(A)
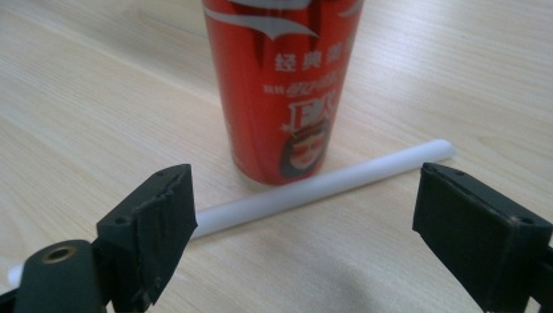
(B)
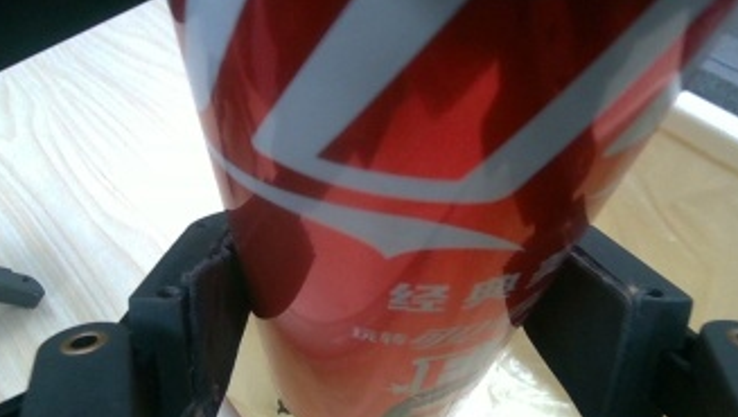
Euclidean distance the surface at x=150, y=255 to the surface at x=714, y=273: 27.1 cm
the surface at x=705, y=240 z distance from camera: 16.9 cm
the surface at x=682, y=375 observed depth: 6.7 cm
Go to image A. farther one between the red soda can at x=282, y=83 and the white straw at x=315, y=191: the white straw
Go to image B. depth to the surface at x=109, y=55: 38.6 cm
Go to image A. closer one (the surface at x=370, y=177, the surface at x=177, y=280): the surface at x=177, y=280
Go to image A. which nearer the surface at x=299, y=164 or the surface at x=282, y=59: the surface at x=282, y=59
